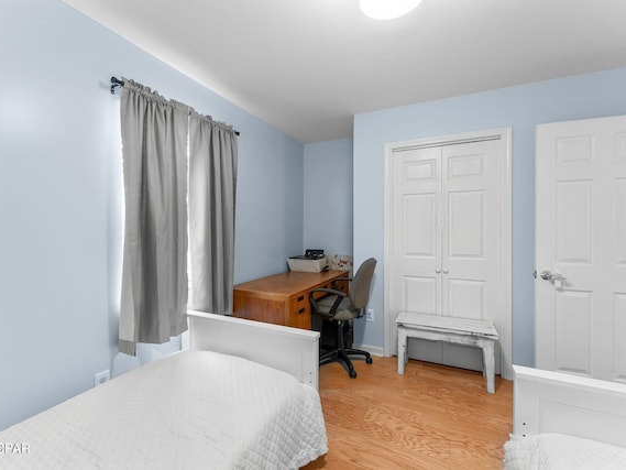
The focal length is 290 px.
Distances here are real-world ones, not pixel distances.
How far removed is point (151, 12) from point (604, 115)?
10.0ft

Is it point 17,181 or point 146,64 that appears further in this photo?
point 146,64

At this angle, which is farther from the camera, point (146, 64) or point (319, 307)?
point (319, 307)

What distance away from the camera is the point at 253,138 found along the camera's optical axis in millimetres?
2878

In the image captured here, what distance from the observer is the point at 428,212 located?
274 cm

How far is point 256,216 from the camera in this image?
2.94 metres

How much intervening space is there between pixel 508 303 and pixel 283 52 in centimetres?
258

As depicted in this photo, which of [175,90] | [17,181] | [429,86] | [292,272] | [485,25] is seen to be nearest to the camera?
[17,181]

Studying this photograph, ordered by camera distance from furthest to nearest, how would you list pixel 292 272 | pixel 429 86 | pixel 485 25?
pixel 292 272
pixel 429 86
pixel 485 25

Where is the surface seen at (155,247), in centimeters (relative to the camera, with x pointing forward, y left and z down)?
(176, 97, 7)

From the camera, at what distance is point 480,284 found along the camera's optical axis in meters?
2.59

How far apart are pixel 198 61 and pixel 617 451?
2.79 m

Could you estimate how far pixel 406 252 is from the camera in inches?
112

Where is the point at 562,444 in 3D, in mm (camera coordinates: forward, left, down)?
(1082, -891, 748)

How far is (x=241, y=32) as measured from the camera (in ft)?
5.54

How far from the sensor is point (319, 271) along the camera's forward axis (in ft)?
10.8

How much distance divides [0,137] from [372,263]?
2395 mm

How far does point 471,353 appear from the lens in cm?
260

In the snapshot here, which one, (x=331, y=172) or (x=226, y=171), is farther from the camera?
(x=331, y=172)

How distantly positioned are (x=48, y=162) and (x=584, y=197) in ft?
10.7

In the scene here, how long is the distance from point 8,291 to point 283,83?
2095 mm

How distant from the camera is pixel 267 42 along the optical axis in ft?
5.85

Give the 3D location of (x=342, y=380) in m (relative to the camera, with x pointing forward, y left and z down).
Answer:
(2.41, -0.24, 1.19)
